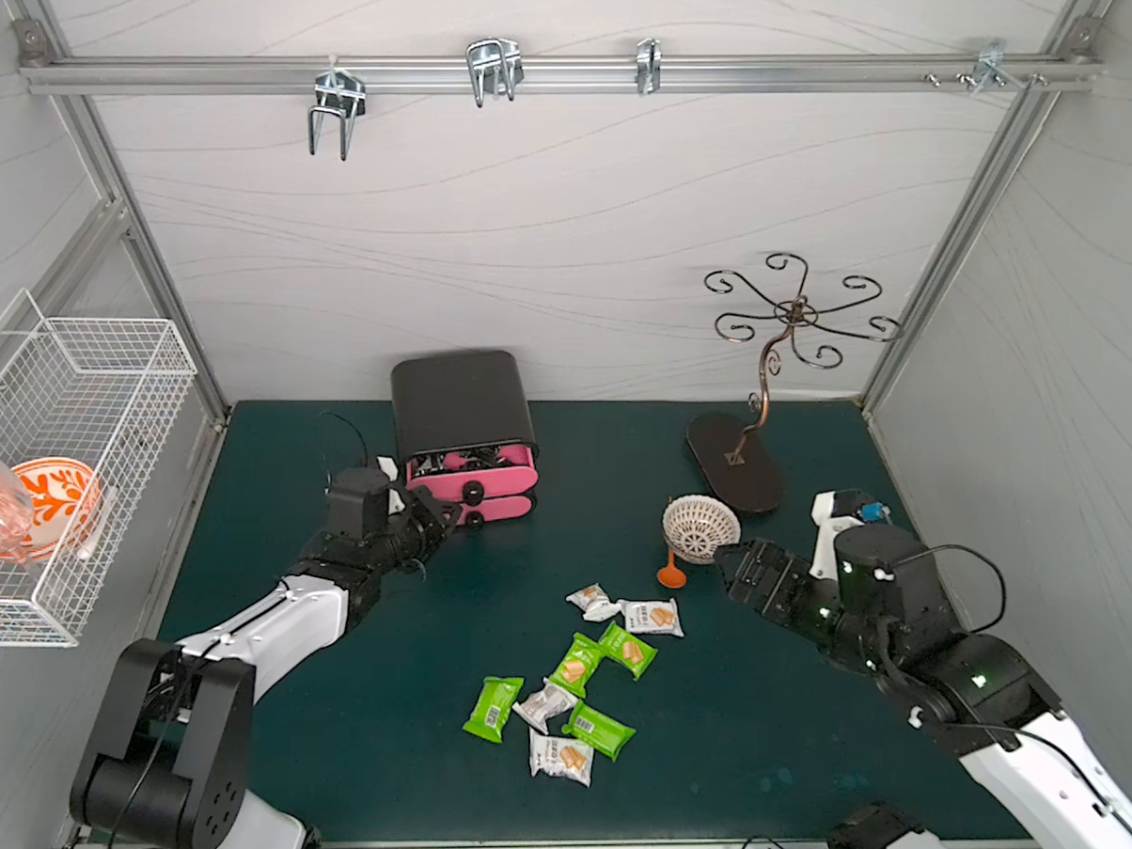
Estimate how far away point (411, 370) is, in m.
1.069
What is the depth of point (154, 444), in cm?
74.1
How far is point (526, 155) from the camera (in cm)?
93.2
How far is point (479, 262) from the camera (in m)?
1.070
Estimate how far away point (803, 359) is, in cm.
82.7
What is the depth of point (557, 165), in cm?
93.7
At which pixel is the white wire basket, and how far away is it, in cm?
(50, 439), 76.3 cm
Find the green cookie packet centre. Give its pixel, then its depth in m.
(574, 671), 0.907 m
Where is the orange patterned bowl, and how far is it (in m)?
(65, 495), 0.688 m
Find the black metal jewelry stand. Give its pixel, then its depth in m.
(748, 483), 1.110 m
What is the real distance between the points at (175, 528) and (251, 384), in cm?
28.4
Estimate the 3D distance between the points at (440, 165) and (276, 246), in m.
0.284
